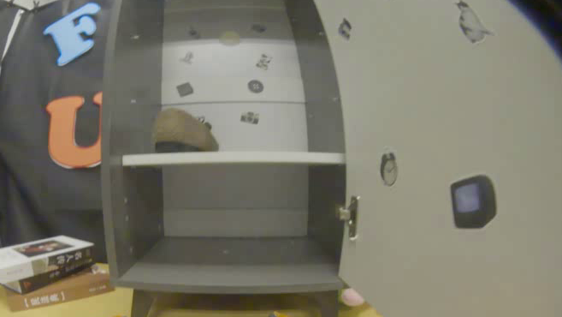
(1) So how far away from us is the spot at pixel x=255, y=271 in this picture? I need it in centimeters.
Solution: 39.0cm
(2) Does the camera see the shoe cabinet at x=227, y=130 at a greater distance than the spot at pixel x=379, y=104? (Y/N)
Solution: Y
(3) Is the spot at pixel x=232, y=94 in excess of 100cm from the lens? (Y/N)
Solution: N
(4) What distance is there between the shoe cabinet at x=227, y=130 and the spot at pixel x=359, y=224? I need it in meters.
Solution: 0.411m
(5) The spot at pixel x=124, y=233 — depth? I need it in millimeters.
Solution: 356mm
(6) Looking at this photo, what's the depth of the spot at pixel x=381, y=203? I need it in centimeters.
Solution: 30.0cm
